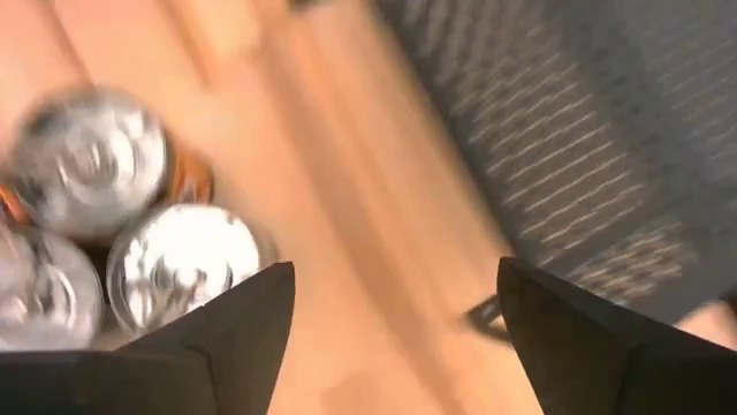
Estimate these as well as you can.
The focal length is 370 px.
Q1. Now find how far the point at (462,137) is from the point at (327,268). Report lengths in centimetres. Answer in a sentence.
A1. From the point at (327,268) to the point at (462,137) it is 15.9 centimetres.

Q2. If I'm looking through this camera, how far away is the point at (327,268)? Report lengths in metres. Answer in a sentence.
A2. From where the picture was taken, the point at (327,268) is about 0.282 metres away.

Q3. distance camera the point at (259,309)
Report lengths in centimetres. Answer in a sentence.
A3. The camera is separated from the point at (259,309) by 7.5 centimetres.

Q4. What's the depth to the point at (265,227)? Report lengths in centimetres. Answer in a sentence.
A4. The z-distance from the camera to the point at (265,227) is 27.9 centimetres.

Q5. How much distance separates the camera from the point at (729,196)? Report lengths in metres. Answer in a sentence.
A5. The point at (729,196) lies at roughly 0.172 metres from the camera.

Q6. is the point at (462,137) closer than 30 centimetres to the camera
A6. yes

